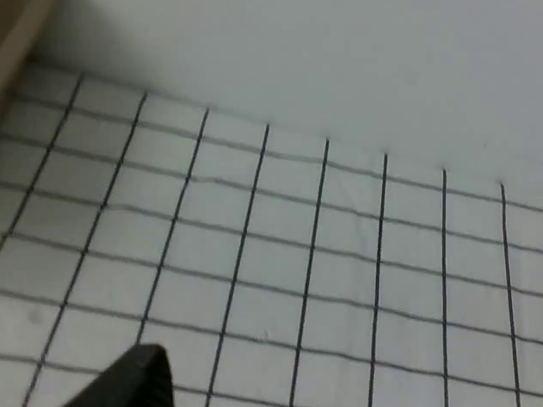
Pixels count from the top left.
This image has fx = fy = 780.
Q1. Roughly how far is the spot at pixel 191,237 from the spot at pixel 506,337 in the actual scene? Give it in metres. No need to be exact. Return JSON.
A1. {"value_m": 0.23}

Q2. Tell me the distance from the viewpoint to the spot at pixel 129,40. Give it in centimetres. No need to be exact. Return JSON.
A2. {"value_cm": 59}

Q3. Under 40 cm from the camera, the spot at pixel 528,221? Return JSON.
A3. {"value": false}

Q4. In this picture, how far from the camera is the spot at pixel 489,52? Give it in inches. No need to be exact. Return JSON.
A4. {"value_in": 21}

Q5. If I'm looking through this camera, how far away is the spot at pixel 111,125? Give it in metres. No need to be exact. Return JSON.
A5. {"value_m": 0.64}

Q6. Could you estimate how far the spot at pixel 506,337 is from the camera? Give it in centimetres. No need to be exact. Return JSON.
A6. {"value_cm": 53}

